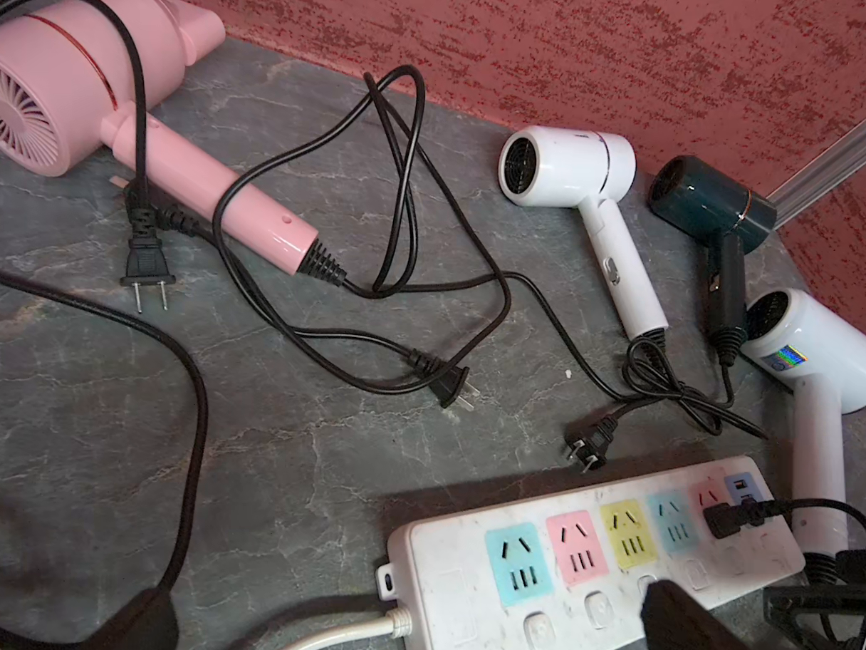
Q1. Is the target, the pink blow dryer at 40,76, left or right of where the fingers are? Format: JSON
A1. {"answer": "left"}

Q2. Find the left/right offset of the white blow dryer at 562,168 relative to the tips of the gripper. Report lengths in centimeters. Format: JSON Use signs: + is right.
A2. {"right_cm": 13.6}

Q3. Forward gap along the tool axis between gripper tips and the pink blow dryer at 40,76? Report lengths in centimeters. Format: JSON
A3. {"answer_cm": 21.0}

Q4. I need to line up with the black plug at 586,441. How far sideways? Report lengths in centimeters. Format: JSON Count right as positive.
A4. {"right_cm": 12.3}

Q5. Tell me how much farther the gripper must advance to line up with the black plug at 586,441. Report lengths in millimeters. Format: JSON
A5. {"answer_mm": 203}

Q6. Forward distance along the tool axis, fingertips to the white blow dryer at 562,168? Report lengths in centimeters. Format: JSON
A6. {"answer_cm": 37.5}

